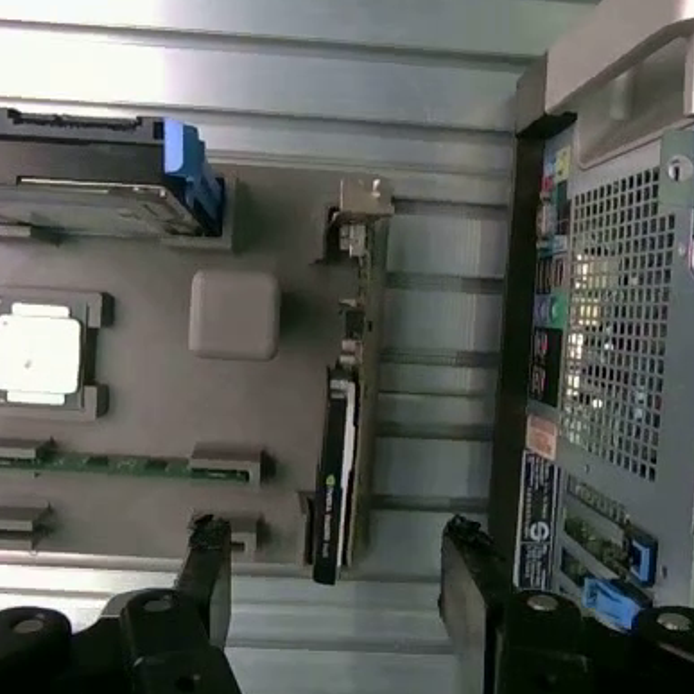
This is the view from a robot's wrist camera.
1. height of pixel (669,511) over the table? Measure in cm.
Its height is 15.2 cm.
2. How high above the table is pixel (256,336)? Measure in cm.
Its height is 14.7 cm.
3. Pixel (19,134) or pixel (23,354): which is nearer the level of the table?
Pixel (23,354) is lower.
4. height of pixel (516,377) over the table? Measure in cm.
It's 1.6 cm up.
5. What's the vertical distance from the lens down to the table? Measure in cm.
It's 37.6 cm up.
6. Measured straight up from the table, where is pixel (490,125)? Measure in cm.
Its height is 0.0 cm.
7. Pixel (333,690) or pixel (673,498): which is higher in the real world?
It's pixel (673,498).
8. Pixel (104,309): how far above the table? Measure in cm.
It's 1.5 cm up.
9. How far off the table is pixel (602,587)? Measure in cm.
Its height is 12.5 cm.
